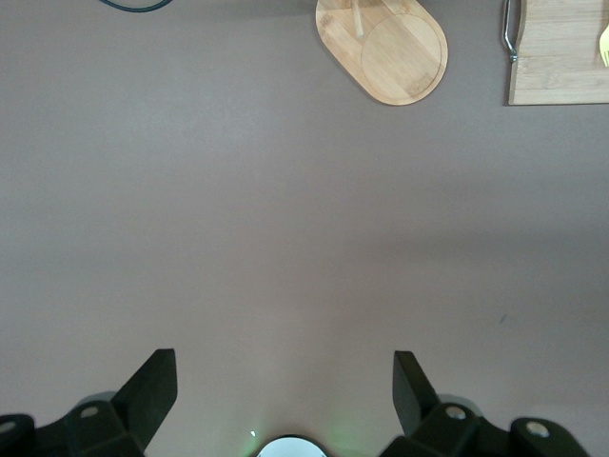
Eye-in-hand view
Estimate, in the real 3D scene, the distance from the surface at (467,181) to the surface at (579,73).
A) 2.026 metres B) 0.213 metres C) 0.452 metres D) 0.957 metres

B

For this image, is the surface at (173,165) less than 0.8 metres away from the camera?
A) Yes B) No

A

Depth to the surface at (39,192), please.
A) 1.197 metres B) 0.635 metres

B

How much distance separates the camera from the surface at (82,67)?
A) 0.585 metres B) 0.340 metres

A

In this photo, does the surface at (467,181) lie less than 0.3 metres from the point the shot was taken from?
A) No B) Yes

A

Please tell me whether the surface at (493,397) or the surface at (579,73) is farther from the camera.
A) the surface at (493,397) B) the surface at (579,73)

A

